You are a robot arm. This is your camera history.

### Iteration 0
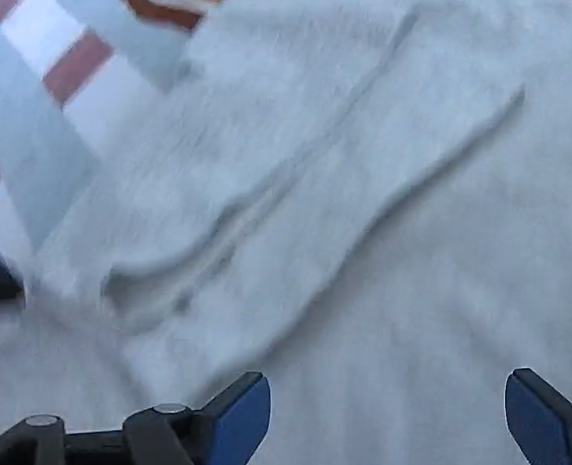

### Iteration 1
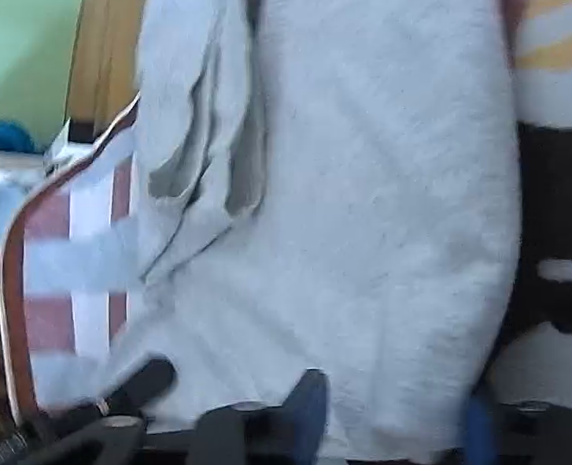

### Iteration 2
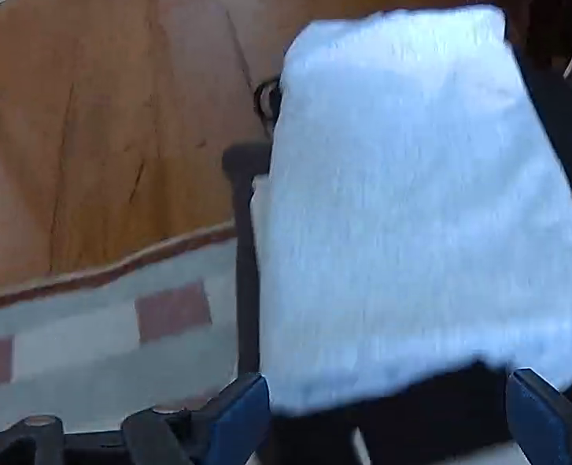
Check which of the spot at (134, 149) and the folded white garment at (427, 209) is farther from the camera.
spot at (134, 149)
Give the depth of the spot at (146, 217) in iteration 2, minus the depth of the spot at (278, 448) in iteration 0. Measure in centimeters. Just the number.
42.1
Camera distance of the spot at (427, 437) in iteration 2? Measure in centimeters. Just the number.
21.1
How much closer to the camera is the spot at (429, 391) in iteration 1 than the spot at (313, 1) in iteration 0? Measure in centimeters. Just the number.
15.0
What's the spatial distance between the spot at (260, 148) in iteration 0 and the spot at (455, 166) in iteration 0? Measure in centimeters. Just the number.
8.1
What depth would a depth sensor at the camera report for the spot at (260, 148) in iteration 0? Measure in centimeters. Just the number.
24.4
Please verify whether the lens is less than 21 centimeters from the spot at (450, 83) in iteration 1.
yes
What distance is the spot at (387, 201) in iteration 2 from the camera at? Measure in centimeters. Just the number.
27.0
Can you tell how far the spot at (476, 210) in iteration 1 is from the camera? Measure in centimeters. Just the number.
14.8
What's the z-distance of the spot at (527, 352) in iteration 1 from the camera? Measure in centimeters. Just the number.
14.6
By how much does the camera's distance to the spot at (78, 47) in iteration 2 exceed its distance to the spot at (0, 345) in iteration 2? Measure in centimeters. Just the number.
46.5
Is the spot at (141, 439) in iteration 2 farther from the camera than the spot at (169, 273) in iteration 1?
no
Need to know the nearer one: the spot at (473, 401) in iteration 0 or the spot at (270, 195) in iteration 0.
spot at (473, 401) in iteration 0
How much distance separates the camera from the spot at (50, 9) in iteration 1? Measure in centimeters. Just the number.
92.1
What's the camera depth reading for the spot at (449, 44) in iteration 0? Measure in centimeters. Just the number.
24.9
